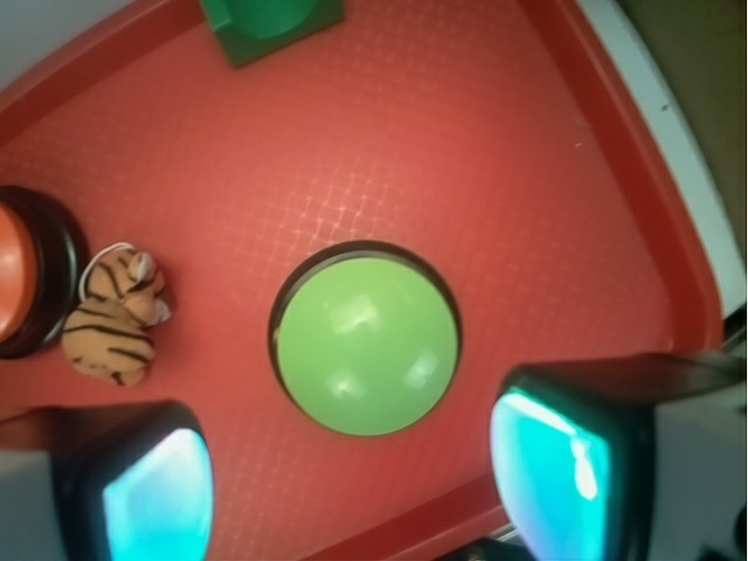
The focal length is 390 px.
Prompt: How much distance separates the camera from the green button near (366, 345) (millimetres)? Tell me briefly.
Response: From where the picture was taken, the green button near (366, 345) is about 147 millimetres away.

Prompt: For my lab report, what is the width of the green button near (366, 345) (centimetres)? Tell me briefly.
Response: Edge to edge, the green button near (366, 345) spans 7.4 centimetres.

